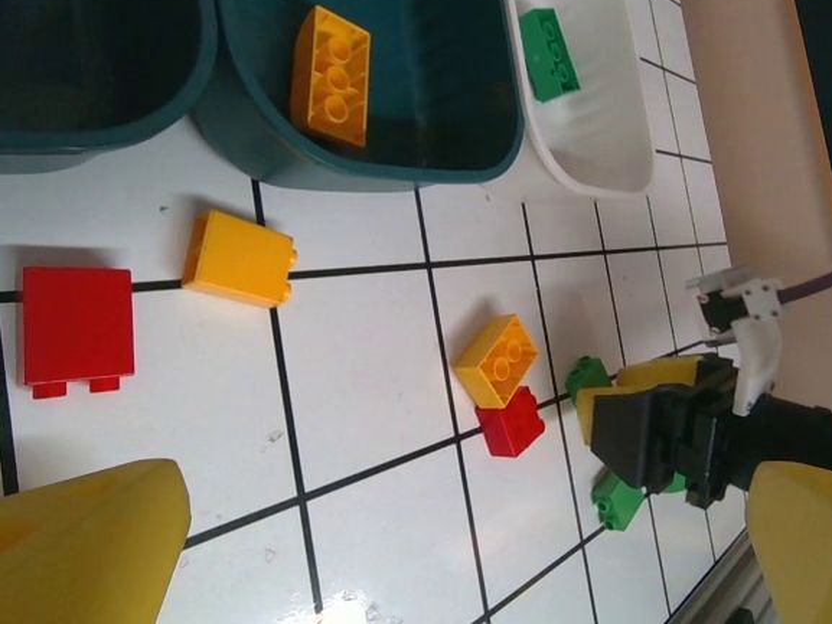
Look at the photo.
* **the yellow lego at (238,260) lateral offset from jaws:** 93 mm left
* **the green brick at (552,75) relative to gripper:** 65 mm right, then 22 mm up, then 372 mm forward
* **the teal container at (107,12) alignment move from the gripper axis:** 138 mm left, then 69 mm up
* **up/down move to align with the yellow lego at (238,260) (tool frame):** 24 mm down
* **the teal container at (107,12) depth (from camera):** 218 mm
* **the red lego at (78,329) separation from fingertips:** 162 mm
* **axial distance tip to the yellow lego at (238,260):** 144 mm
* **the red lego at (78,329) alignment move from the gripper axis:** 130 mm left, then 27 mm down
